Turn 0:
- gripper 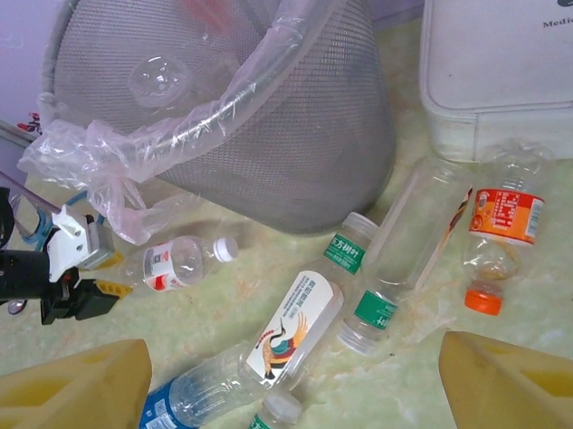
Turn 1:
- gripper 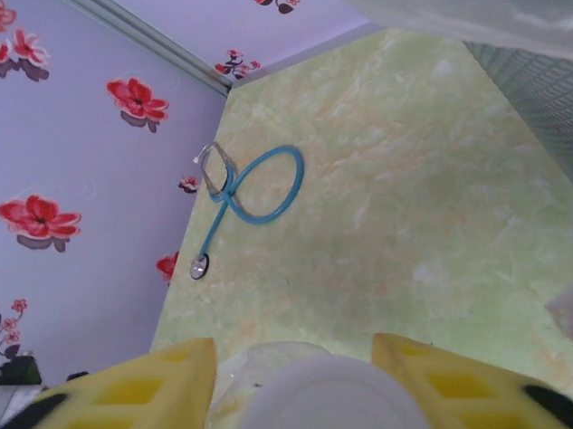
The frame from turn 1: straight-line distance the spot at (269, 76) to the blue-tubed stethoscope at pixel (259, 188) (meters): 0.223
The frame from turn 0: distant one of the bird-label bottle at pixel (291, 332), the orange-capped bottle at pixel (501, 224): bird-label bottle
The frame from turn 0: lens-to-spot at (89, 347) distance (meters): 0.546
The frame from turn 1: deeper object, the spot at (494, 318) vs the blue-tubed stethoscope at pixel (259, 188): blue-tubed stethoscope at pixel (259, 188)
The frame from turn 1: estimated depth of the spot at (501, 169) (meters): 0.297
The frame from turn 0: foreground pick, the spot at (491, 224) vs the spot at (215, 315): spot at (491, 224)
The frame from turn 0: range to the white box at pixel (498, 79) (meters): 0.315
